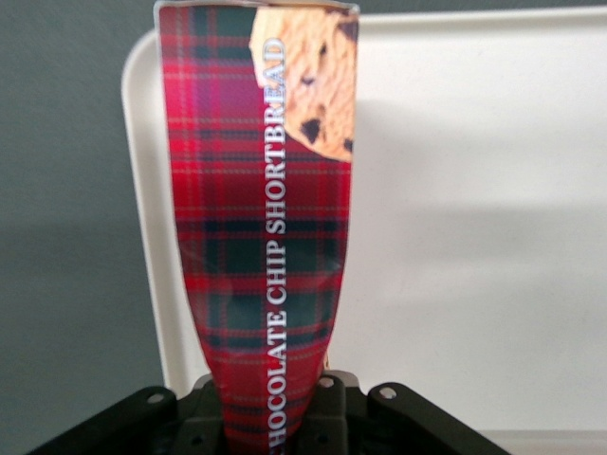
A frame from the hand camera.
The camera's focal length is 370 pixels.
Point to the upright red cookie box.
=> (260, 227)
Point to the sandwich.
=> Not found.
Give me the range from the camera to the point at (143, 126). Measure in millimeters. No need to be exact. Don't use digits.
=> Two hundred one millimetres.
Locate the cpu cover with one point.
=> Not visible.
